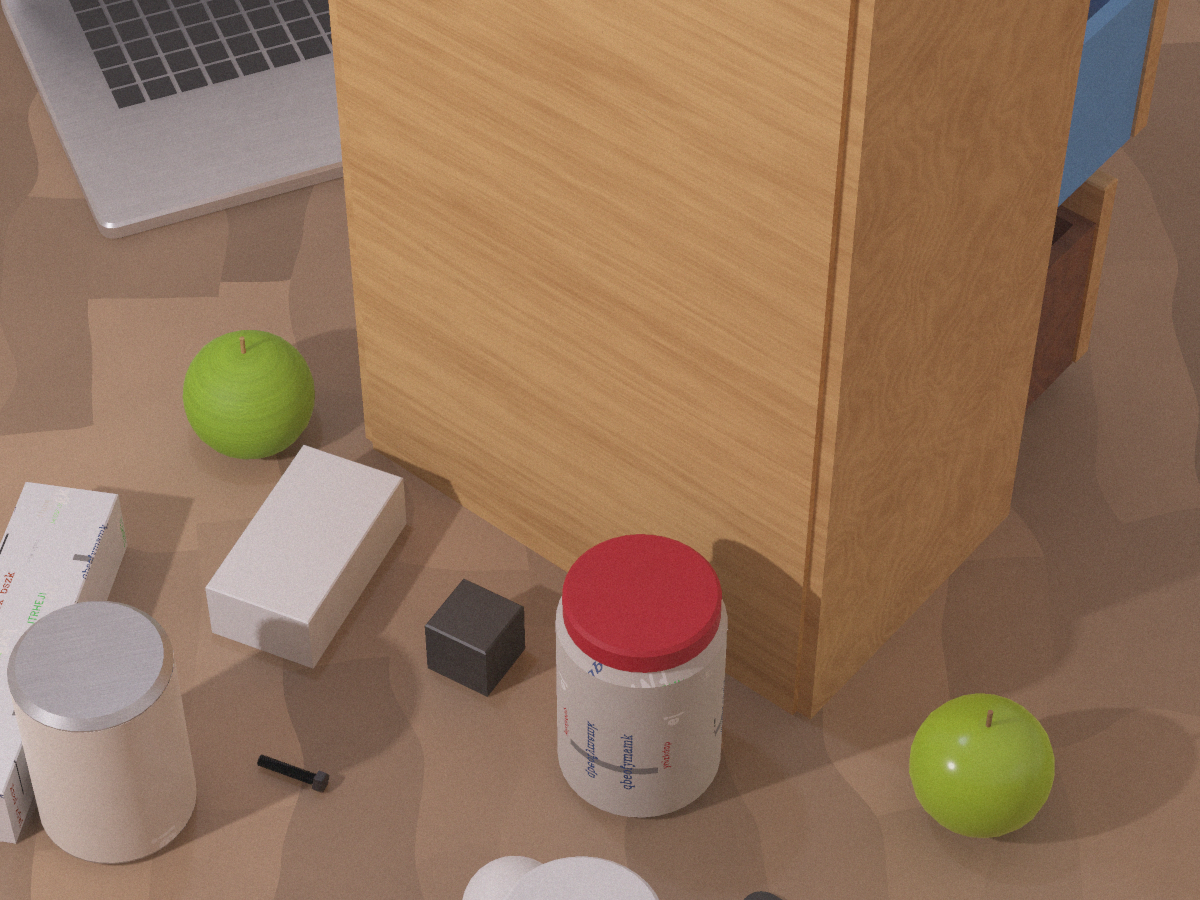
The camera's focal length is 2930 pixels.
Is the spot at (314, 430) set back farther from the camera than the can at pixel (103, 731)? Yes or no?
Answer:
Yes.
Is the spot at (733, 107) set back farther from the camera than the bolt at pixel (295, 772)? Yes or no?
Answer:
No.
what is distance between the box at pixel (307, 556) and the can at pixel (103, 731)
Tell me briefly.
Answer:
0.19 meters or so.
How far from the camera would you say the spot at (566, 589) is? Answer in a sentence.
Answer:
The spot at (566, 589) sits about 1.32 meters away.
Depth to the cube at pixel (475, 637), please. Tell me briefly.
Answer:
1.41 meters or so.
